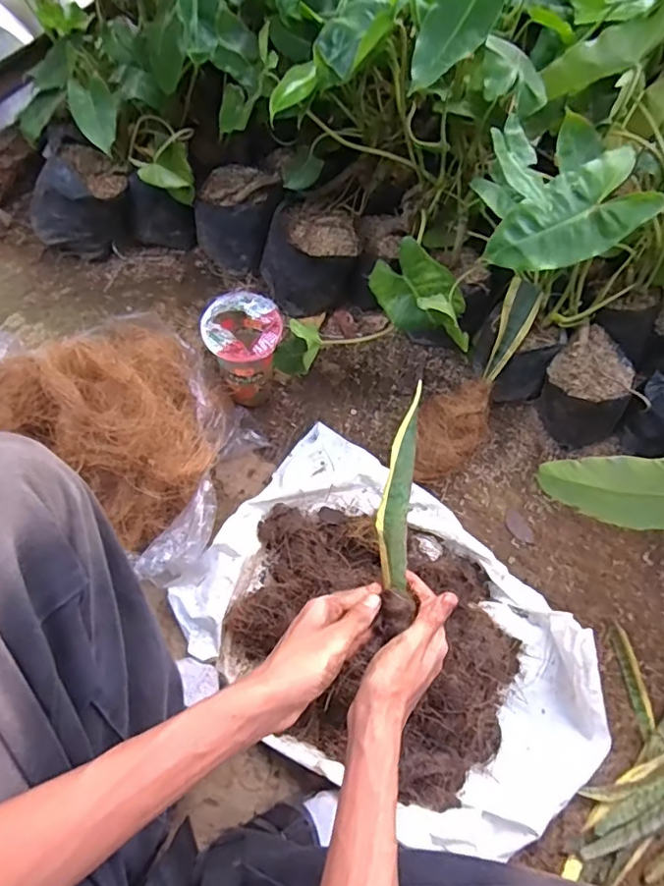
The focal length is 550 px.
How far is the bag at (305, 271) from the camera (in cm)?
78.6
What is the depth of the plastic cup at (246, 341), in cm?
70.6
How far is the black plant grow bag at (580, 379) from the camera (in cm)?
73.1
